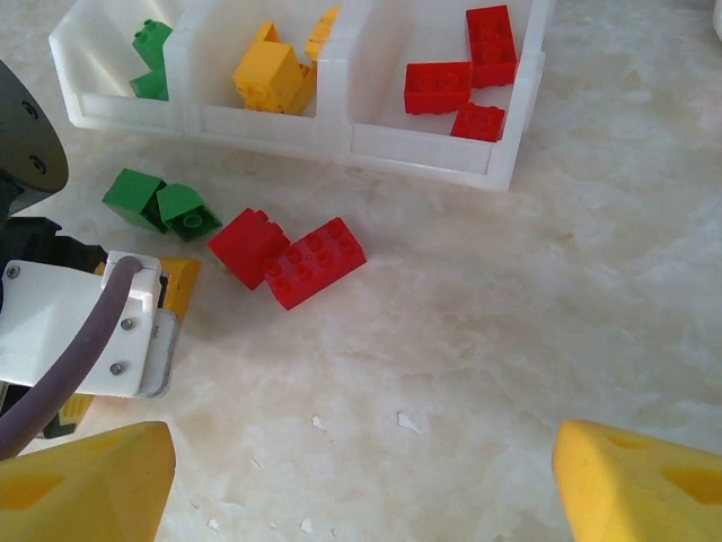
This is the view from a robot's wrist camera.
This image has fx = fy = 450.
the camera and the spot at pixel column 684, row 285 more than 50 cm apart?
No.
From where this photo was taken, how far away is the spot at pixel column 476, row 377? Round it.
About 26 cm.
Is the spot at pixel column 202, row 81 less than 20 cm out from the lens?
No.
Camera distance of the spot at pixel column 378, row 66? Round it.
About 32 cm.
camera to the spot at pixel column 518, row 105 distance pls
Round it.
About 25 cm.
